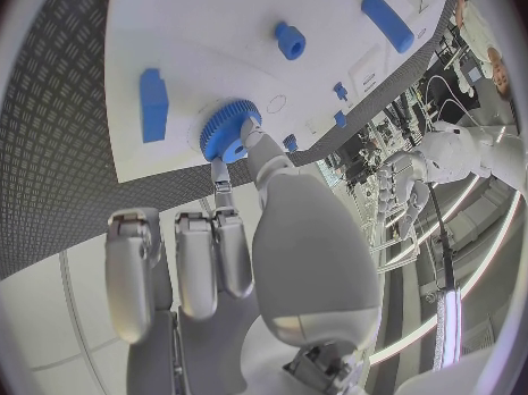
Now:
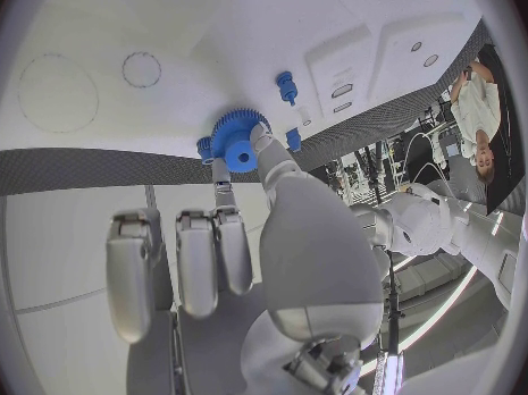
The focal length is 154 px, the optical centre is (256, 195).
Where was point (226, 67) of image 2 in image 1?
[311, 91]
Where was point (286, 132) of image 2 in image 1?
[333, 115]
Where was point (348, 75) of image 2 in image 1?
[370, 69]
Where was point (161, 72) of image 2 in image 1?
[283, 102]
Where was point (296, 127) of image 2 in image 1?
[341, 109]
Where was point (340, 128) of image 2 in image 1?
[367, 98]
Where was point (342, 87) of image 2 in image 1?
[368, 77]
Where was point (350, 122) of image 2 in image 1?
[375, 90]
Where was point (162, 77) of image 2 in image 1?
[282, 104]
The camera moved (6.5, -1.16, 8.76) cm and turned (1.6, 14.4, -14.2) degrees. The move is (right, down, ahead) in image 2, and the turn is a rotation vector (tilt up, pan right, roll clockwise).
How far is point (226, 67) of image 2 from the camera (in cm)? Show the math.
Match in image 1: (311, 91)
Lens distortion: too large to triangulate
Depth: about 8.8 cm
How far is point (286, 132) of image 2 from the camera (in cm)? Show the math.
Match in image 1: (333, 115)
Lens distortion: too large to triangulate
Depth: about 21.7 cm
